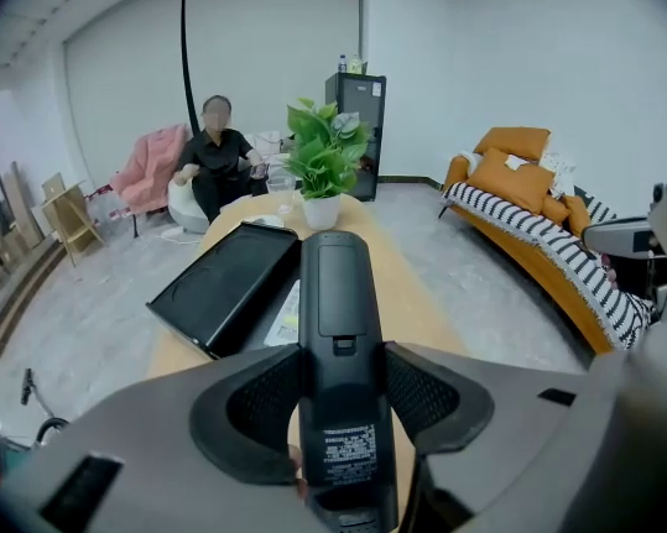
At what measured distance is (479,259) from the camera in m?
1.092

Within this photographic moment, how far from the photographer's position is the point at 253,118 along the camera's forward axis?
1489 mm

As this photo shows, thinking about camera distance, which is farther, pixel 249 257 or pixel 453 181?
pixel 453 181

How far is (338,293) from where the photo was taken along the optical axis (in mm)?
104

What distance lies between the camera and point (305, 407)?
8.3 centimetres

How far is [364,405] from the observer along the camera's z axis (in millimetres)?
80

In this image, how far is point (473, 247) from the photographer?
1183mm

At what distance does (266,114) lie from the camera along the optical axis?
58.70 inches

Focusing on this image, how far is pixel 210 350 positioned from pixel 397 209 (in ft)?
5.537

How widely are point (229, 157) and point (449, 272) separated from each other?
1.598 metres

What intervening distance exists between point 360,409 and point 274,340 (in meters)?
0.188

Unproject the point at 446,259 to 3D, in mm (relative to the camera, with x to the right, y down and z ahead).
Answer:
(728, -42, 1101)

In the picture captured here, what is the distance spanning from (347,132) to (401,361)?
1.526 feet

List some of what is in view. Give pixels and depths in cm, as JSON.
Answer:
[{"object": "person", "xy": [219, 158], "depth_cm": 101.8}]

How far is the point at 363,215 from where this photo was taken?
1.814 ft

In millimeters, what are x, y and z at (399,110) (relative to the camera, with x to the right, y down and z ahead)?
(681, -1634, 1534)

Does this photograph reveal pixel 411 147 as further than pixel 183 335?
Yes

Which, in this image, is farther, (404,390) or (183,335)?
(183,335)
